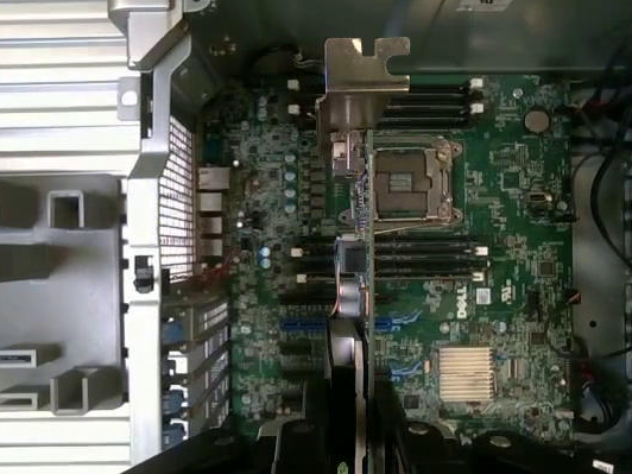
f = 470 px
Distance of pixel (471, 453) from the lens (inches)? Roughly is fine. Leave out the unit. 4
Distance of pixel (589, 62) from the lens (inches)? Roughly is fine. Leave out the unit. 15
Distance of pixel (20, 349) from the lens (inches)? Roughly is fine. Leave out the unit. 15
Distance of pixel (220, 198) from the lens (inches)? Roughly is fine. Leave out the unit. 14
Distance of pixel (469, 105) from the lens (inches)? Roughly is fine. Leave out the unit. 15
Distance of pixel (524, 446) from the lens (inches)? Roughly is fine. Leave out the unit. 4
